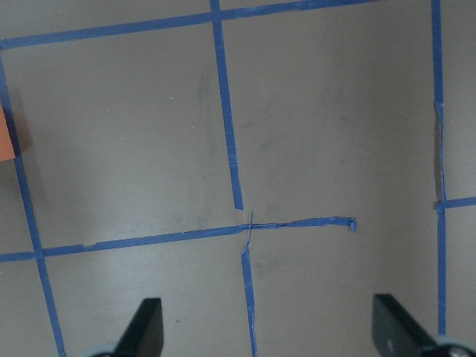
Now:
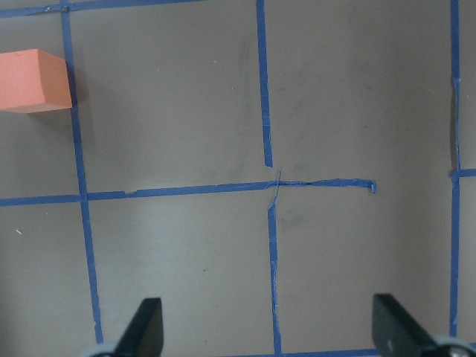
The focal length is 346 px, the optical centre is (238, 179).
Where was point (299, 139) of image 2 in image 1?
[270, 178]
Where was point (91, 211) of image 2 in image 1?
[49, 268]
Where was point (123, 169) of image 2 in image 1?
[79, 221]
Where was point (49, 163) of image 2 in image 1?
out of view
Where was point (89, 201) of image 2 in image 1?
[45, 258]
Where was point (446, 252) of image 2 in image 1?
[433, 286]
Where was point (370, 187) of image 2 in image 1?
[349, 224]
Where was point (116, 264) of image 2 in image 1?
[82, 321]
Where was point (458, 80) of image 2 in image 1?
[442, 105]
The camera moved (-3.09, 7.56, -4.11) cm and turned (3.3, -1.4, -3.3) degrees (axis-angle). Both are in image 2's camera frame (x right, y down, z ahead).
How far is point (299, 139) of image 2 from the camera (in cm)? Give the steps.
Match in image 1: (270, 178)
Lens distortion: small
Without the rotation = (270, 178) rotated by (-3.3, 1.4, 3.3) degrees = (278, 200)
Shift in y = 200 - 139 = 61 px
Pixels from centre = 200 - 179 = 21 px
Depth = (focal length · move down - pixels from centre · move ahead) / shift = (346 · 7.56 - 21 · (-4.11)) / 61 = (2615.76 - (-86.31)) / 61 = 2702.07 / 61 = 44.3 cm
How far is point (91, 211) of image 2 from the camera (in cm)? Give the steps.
Match in image 1: (49, 268)
Lens distortion: small
Without the rotation = (49, 268) rotated by (-3.3, 1.4, 3.3) degrees = (52, 277)
Shift in y = 277 - 211 = 66 px
Pixels from centre = 277 - 179 = 98 px
Depth = (focal length · move down - pixels from centre · move ahead) / shift = (346 · 7.56 - 98 · (-4.11)) / 66 = (2615.76 - (-402.78)) / 66 = 3018.54 / 66 = 45.7 cm
